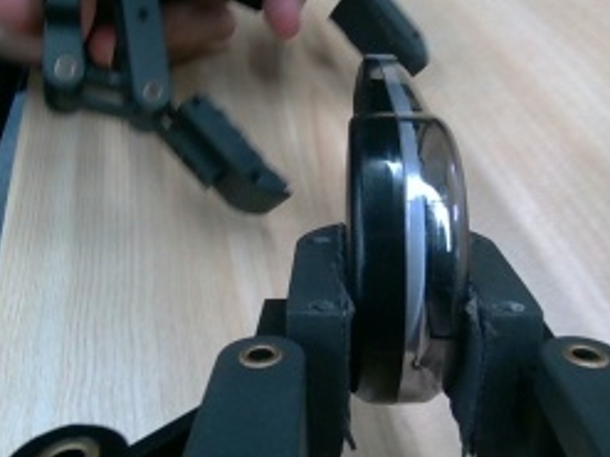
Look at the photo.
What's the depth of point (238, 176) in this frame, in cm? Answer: 16.2
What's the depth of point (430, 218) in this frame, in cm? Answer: 7.9
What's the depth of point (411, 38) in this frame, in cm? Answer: 19.9
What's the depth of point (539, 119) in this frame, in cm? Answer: 19.3
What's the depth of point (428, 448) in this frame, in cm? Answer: 12.9
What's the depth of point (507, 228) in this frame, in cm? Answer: 16.6
